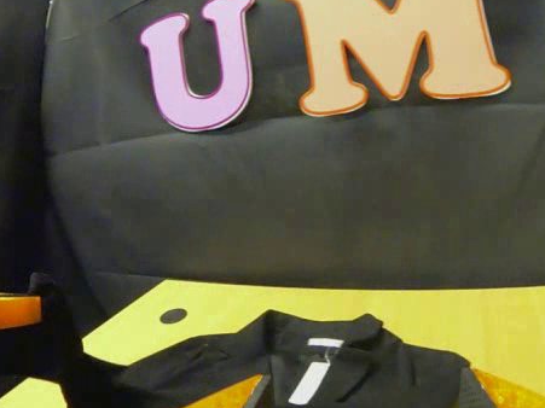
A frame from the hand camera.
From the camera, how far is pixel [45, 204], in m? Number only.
1.083
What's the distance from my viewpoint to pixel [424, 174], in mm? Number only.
631
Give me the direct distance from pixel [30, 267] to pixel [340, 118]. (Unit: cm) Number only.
98.0
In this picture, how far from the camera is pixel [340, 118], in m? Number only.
0.676
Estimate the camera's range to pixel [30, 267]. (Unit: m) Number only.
1.014
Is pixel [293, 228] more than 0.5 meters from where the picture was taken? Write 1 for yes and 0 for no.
1
